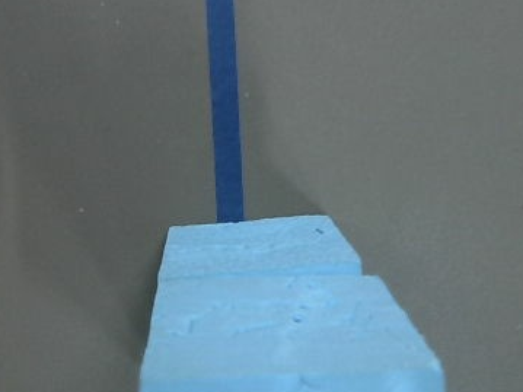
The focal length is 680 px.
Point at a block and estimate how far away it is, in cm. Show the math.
Location: (289, 245)
Edges: (165, 251), (348, 243)
Size in pixels = sqrt((348 - 165)^2 + (251 - 243)^2) = 183 px
Actual size ≈ 5.5 cm
Depth = focal length * actual size / size in pixels = 680 * 5.5 / 183 = 20.4 cm
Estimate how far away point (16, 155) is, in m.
0.235
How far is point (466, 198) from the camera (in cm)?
24.9
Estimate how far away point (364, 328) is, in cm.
14.5
